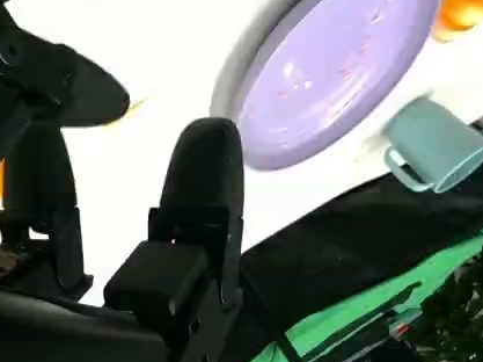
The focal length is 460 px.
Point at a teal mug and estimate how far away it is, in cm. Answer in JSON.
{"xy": [431, 143], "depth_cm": 51.4}
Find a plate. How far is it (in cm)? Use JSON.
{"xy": [333, 56], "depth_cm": 36.9}
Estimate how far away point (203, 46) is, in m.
0.284
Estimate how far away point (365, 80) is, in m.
0.415
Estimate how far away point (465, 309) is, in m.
3.689
